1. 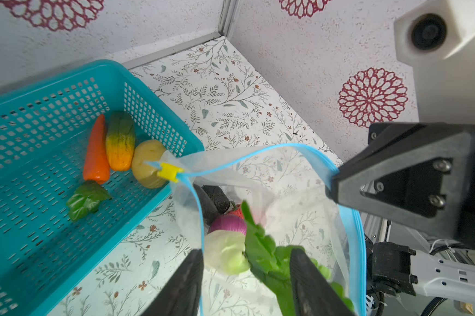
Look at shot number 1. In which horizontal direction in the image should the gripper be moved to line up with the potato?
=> left
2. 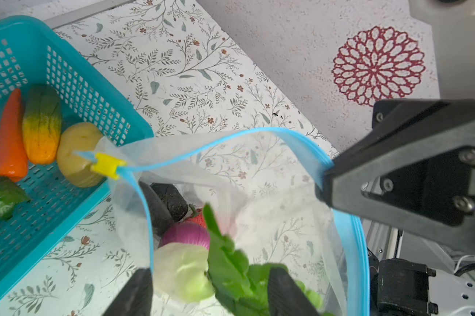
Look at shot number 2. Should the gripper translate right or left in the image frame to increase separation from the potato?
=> right
